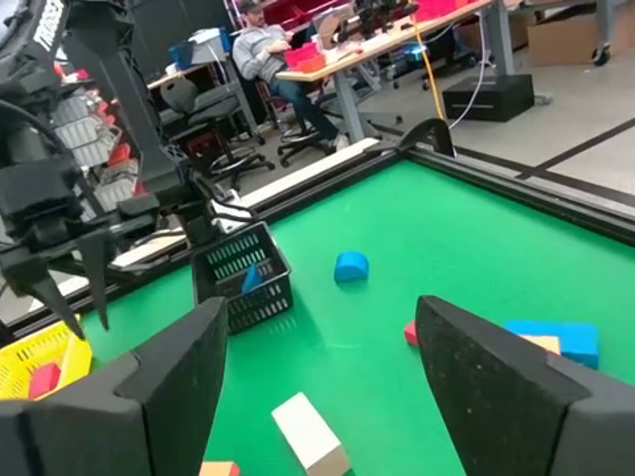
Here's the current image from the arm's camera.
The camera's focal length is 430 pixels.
gripper move toward the blue bar block at pixel x=577, y=335 (cm; count right and down and forward as positive): (+20, +11, +16)
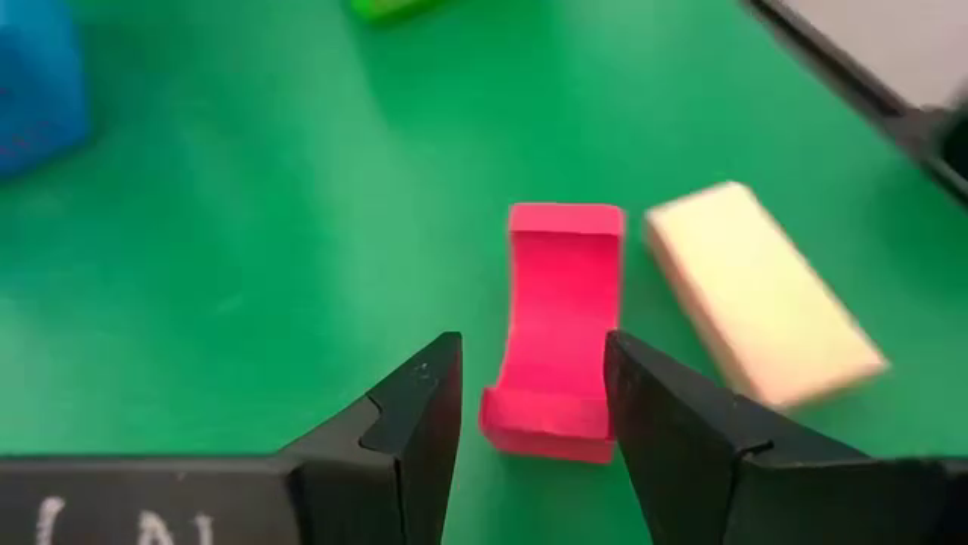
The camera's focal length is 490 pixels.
gripper move toward the blue bar block at pixel x=46, y=126 (cm; count right and down and forward as positive): (-20, -4, +12)
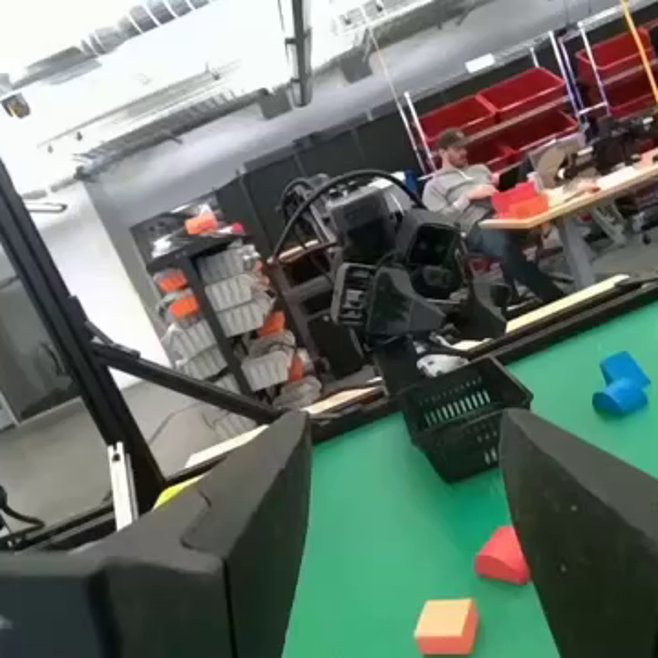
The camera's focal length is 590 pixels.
gripper move toward the salmon-pink block at pixel x=446, y=624 (cm; count right and down and forward as positive): (+5, +22, +16)
